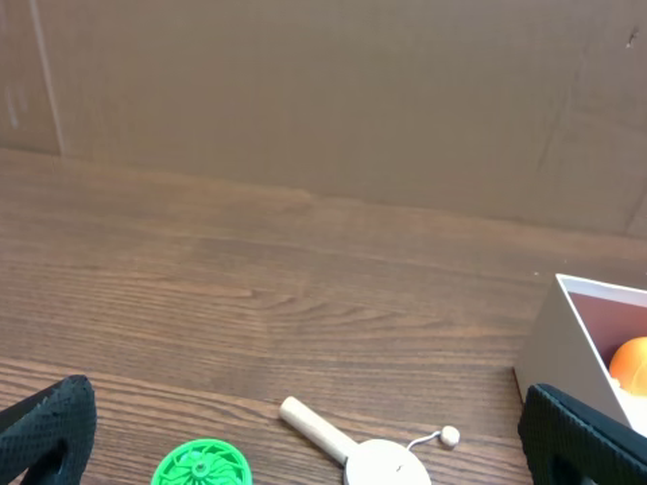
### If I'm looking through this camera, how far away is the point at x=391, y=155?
58.7 centimetres

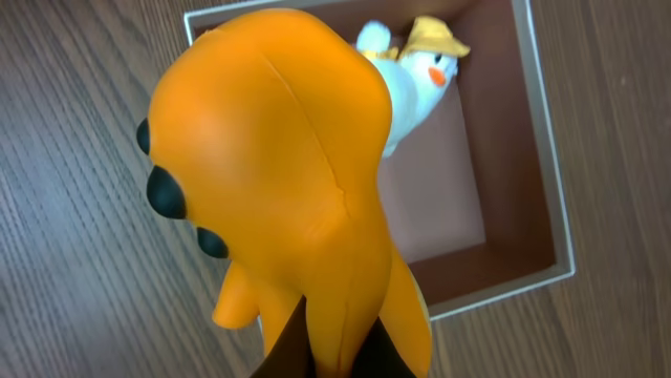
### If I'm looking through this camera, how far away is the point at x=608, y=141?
31.3 centimetres

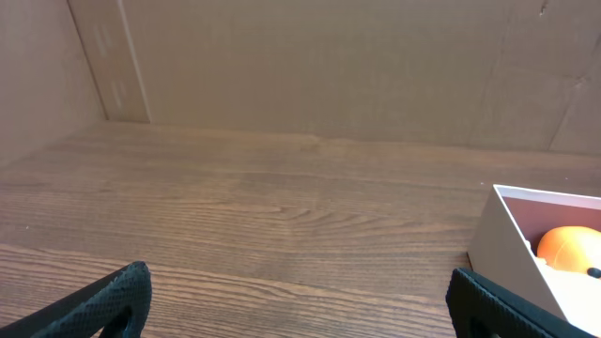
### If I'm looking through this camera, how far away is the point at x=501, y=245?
26.8 centimetres

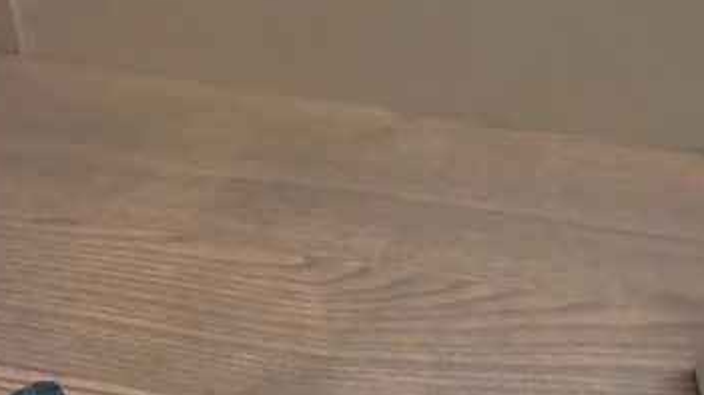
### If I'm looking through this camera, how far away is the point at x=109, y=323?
34.9 centimetres

